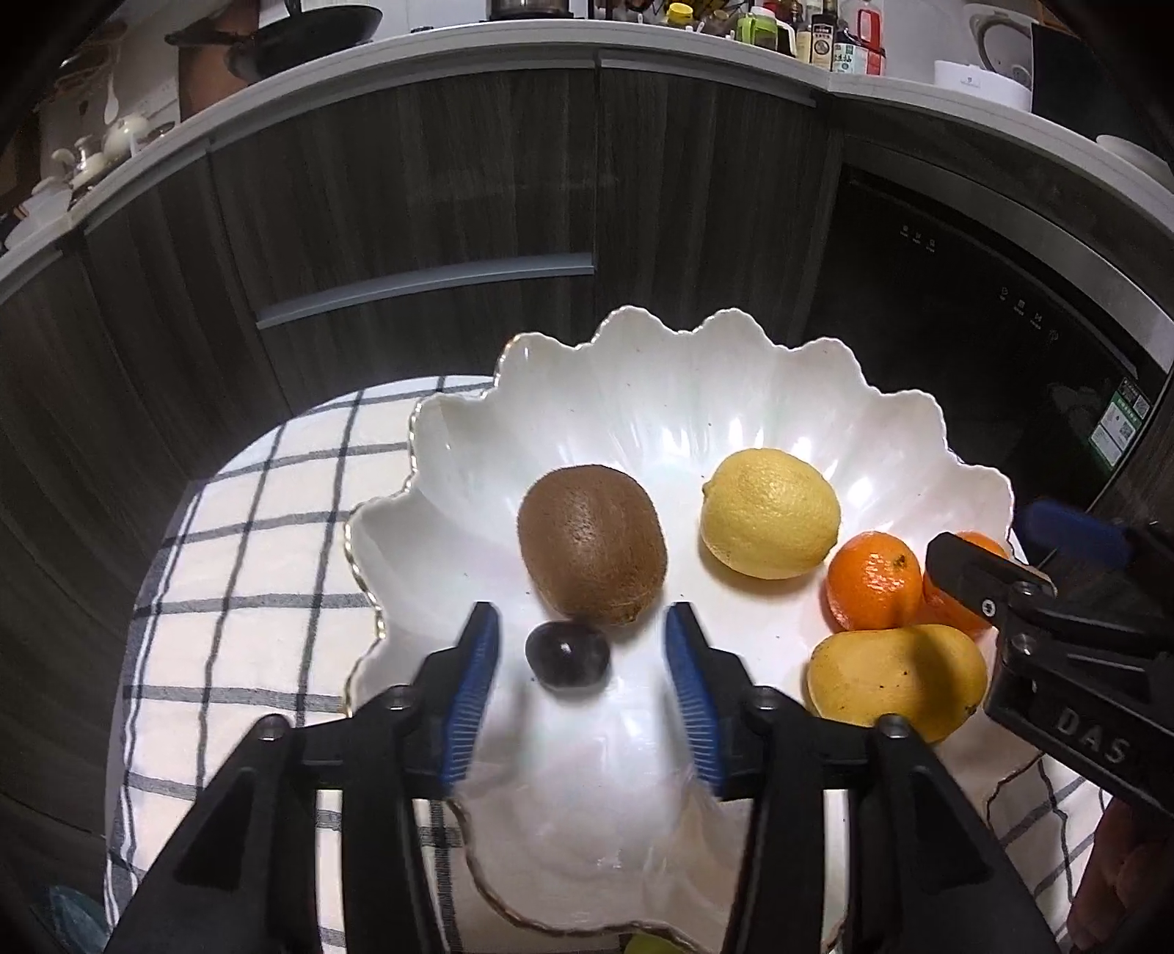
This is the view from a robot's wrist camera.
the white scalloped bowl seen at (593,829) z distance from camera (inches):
4.6
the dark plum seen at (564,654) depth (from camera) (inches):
5.6
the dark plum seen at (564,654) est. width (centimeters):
2.8
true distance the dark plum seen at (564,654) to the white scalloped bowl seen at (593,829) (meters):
0.061
